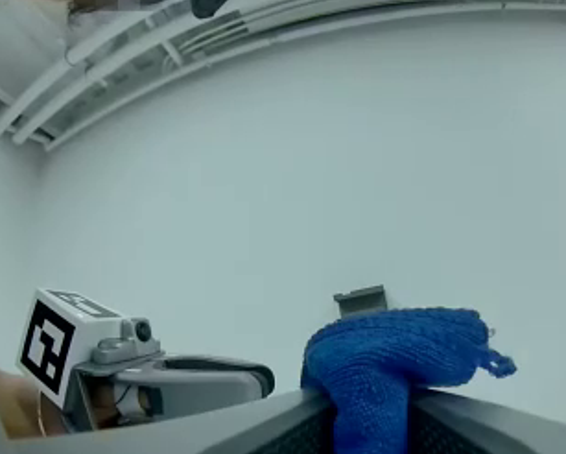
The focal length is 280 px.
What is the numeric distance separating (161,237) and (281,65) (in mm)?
1078

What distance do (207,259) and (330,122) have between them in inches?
31.93

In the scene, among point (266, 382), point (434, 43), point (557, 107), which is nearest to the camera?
point (266, 382)

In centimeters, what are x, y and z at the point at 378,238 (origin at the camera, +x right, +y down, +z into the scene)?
(35.1, 4.2, 99.3)

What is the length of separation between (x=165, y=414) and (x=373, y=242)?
924 millimetres

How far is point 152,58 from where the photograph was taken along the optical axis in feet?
5.997

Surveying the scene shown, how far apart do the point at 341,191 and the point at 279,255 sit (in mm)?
360

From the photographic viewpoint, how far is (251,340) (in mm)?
1061

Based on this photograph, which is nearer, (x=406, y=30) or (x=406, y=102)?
(x=406, y=102)

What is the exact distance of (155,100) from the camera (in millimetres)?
1786

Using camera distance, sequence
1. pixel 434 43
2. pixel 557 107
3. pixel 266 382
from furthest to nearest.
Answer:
1. pixel 434 43
2. pixel 557 107
3. pixel 266 382

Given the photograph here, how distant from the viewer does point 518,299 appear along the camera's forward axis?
72.3 centimetres

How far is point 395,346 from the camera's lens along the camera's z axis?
0.081 meters

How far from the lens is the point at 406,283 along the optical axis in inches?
35.58

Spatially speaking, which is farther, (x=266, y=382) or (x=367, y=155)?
(x=367, y=155)

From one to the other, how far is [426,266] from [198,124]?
1.363 metres

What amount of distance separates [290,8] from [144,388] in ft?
5.886

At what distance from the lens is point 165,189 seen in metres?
1.478

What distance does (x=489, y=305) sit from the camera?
76.2 cm

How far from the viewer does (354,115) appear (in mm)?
1214

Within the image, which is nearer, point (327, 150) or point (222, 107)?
point (327, 150)

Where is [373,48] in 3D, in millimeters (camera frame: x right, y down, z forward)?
(420, -969, 1324)

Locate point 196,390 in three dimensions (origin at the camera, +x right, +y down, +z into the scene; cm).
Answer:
(-6.6, 10.9, 18.1)
